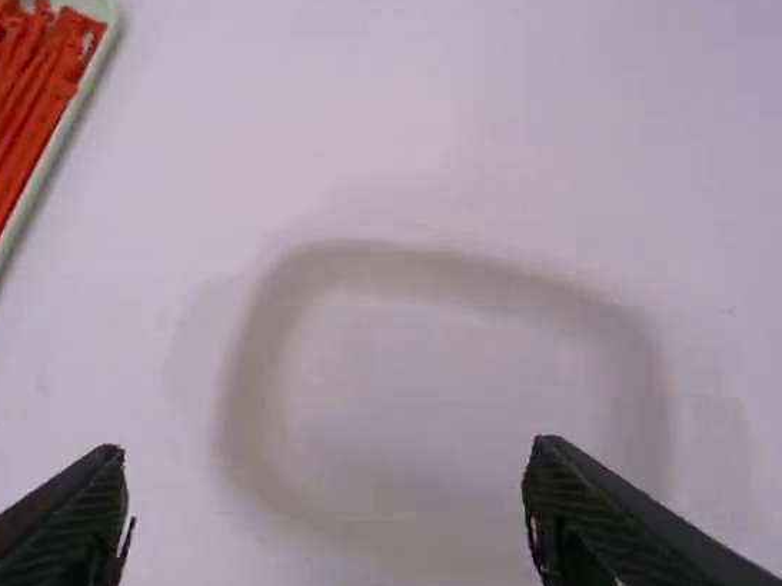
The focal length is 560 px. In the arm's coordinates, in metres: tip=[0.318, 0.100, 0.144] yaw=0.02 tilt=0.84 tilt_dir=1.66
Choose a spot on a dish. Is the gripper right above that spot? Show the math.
Dish: at (439, 389)
Spot straight below the gripper: (363, 487)
Offset right in the image ~ 0.038 m
Offset up in the image ~ 0.044 m
Image right, in the arm's axes = (cos(yaw), sin(yaw)) = (cos(0.02), sin(0.02)) = (1.000, 0.020)
Image up, in the arm's axes = (-sin(yaw), cos(yaw)) = (-0.020, 1.000)
Move = offset right * image right + offset up * image up = 0.038 * (1.000, 0.020) + 0.044 * (-0.020, 1.000) = (0.037, 0.045) m
New position = tip + move = (0.318, 0.100) + (0.037, 0.045) = (0.355, 0.145) m
Distance to move = sqrt(0.037**2 + 0.045**2) = 0.058 m
Lined up (within 0.02 m)? 0.058 >= 0.02, so no
